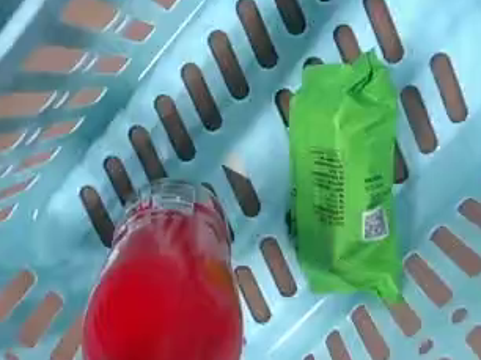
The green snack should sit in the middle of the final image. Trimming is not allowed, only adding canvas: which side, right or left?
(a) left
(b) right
(b)
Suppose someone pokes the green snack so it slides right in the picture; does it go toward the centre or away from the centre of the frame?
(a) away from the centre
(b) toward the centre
(a)
